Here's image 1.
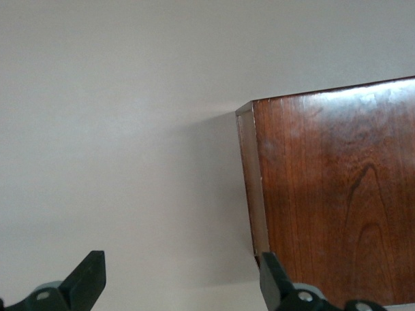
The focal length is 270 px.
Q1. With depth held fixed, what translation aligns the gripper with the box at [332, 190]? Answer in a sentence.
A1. To line the gripper up with the box at [332, 190], it should move 205 mm right and 7 mm up.

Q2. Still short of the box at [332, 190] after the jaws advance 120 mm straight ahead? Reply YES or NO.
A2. YES

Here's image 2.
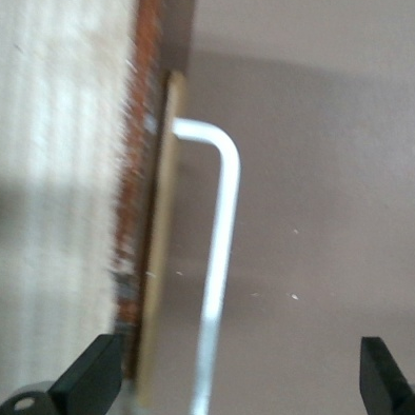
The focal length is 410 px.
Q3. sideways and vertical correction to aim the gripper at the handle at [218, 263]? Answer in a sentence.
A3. The in-plane displacement between the gripper axis and the handle at [218, 263] amounts to 13 mm left and 29 mm up.

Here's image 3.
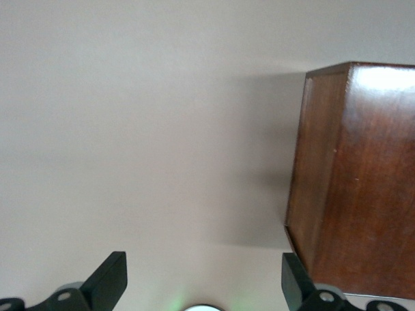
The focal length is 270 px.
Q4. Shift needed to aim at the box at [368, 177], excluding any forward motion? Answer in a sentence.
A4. Relative to where the gripper currently aims, the box at [368, 177] lies 213 mm right and 30 mm up.

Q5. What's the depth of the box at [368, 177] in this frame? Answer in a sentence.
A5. The box at [368, 177] lies at roughly 361 mm from the camera.

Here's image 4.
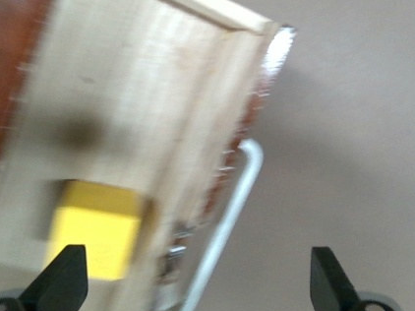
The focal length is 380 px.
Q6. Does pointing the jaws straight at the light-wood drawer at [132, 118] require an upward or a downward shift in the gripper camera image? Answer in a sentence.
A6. To be aimed dead at the light-wood drawer at [132, 118], I should move in my camera view up.

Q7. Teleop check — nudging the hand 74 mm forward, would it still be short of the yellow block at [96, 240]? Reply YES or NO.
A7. YES

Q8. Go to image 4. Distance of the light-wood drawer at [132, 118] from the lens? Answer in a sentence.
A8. Along the camera's viewing axis, the light-wood drawer at [132, 118] is 290 mm out.

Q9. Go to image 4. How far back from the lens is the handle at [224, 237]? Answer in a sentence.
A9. From the lens, the handle at [224, 237] is about 457 mm away.

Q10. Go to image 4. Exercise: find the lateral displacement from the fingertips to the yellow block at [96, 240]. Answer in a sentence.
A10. Centering the tool tip on the yellow block at [96, 240] calls for a sideways translation of 77 mm left.

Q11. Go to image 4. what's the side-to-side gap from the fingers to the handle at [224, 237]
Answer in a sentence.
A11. Taken left-right from the claw, the handle at [224, 237] is located 13 mm right.

